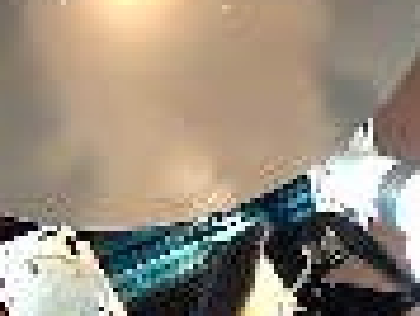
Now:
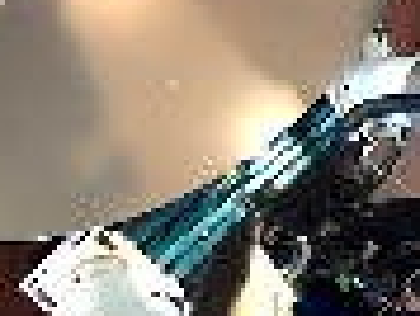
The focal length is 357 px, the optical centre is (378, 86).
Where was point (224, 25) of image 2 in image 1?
[239, 88]
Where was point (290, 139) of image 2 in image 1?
[261, 205]
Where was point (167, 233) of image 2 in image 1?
[126, 257]
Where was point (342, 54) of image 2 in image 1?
[331, 141]
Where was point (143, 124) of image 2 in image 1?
[145, 152]
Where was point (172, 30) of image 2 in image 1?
[195, 79]
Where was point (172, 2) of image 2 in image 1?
[203, 56]
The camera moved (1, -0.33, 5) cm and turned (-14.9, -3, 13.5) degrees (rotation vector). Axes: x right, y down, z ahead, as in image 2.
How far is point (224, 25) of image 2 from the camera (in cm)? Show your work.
Match in image 1: (239, 88)
Lens distortion: too large to triangulate
Depth by eye ~ 32.5 cm
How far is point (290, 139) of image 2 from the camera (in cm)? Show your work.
Match in image 1: (261, 205)
Lens distortion: too large to triangulate
Depth by eye ~ 47.6 cm
